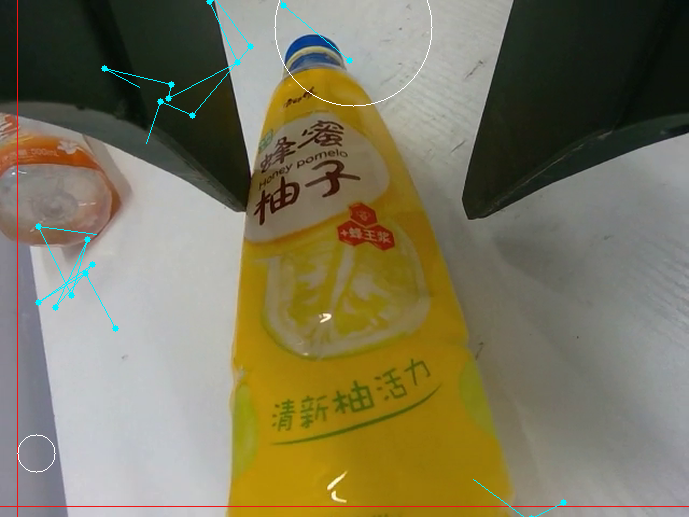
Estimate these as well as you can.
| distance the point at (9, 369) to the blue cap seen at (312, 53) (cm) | 23.4 |
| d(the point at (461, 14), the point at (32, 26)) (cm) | 20.5 |
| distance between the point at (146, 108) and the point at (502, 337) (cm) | 12.2 |
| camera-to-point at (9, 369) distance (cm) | 23.2 |
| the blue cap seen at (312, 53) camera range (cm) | 17.5 |
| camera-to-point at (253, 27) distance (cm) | 29.1 |
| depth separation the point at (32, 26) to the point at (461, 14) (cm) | 15.7 |
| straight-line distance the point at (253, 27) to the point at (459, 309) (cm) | 26.4 |
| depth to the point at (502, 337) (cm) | 14.1 |
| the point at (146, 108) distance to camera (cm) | 7.3 |
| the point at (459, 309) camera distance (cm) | 11.5 |
